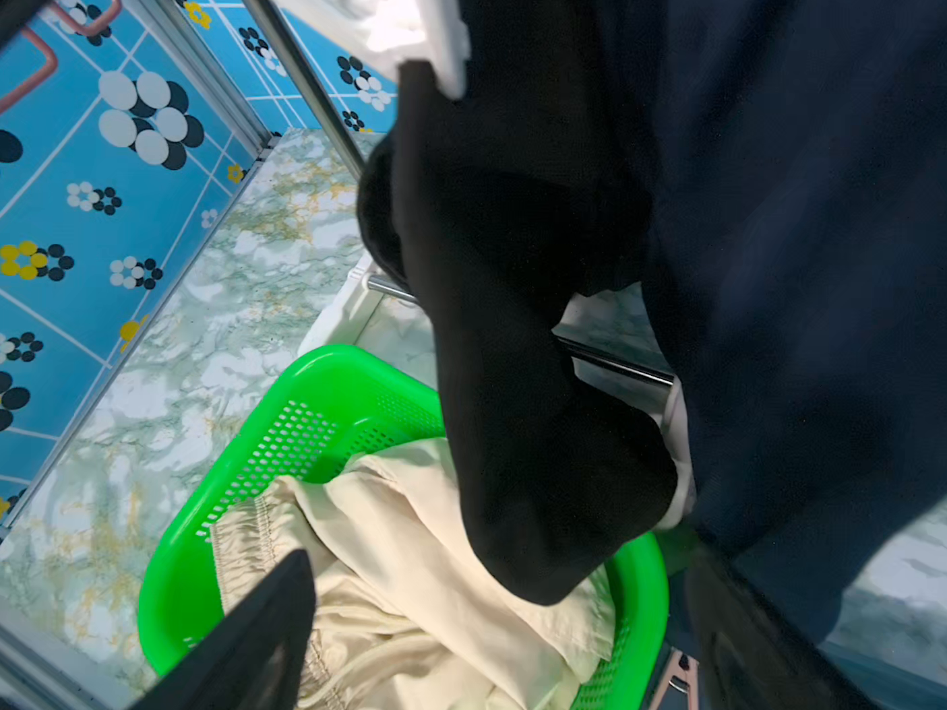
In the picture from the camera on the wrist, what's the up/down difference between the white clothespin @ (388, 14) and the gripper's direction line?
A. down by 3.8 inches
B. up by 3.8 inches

B.

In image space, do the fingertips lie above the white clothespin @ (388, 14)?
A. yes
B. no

B.

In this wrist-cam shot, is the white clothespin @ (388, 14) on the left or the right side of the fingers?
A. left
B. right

A.

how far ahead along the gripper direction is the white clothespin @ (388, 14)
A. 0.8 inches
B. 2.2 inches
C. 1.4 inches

C.

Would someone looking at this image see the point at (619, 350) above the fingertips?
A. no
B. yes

B.

